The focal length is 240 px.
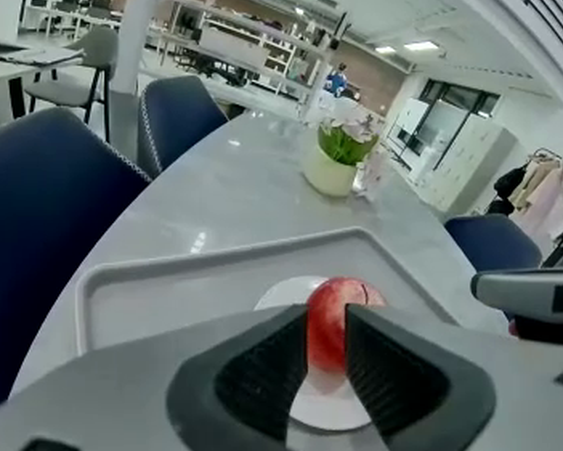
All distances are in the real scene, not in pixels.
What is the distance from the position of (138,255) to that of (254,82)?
17.852 ft

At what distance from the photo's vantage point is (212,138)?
53.9 cm

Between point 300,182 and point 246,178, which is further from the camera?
point 300,182

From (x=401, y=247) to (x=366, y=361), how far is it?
41.0 centimetres

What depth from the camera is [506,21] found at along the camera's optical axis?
54.85 inches

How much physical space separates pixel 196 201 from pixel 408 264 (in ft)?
1.241

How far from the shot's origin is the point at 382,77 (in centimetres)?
483.4

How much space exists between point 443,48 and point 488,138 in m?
1.968

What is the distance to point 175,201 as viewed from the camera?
34.4cm

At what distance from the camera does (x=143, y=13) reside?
69.41 inches

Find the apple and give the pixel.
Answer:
(329, 305)

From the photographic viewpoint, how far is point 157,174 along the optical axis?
45.9 centimetres

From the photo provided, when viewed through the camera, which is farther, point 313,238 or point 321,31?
point 321,31

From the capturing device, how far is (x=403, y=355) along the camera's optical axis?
0.069 meters

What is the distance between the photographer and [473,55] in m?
2.720

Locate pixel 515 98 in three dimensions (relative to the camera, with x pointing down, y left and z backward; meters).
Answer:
(-2.116, -4.010, -2.618)

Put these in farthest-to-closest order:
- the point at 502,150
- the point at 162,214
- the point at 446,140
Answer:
1. the point at 446,140
2. the point at 502,150
3. the point at 162,214

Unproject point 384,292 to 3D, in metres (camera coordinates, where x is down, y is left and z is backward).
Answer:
(0.097, -0.138, -0.313)
